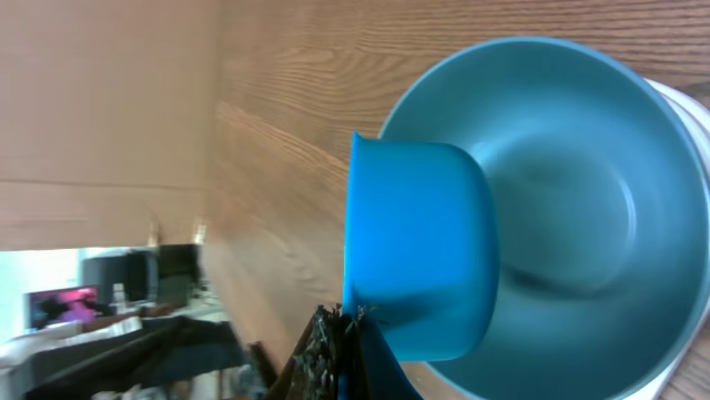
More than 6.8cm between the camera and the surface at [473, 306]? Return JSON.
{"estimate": true}
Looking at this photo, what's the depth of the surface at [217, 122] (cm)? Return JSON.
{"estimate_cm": 82.2}
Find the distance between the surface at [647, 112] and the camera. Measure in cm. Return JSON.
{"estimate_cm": 13.8}
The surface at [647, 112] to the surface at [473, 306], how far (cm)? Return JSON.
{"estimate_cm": 10.7}
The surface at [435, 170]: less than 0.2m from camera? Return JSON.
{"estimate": true}
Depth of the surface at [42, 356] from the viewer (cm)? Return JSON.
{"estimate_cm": 19.0}
